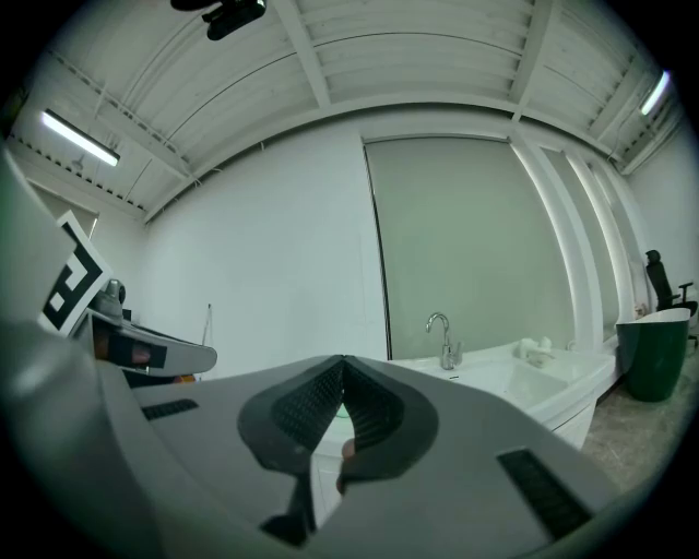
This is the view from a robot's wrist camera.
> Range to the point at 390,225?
1041mm
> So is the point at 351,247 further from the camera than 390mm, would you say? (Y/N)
Y
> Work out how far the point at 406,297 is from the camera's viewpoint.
935mm
